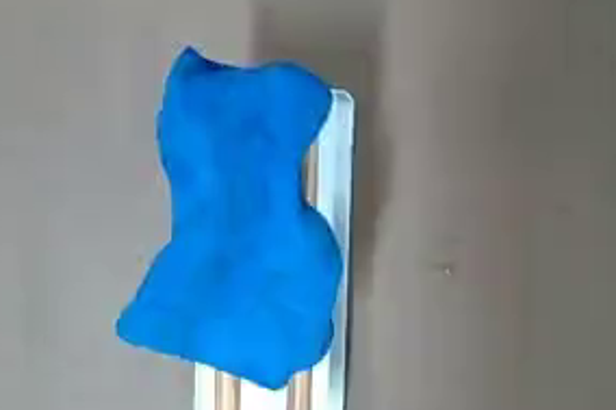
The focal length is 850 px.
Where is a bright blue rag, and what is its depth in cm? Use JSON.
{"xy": [237, 298], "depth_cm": 42.1}
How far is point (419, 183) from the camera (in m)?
0.584
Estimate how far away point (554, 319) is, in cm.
59.2
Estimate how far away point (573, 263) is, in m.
0.588
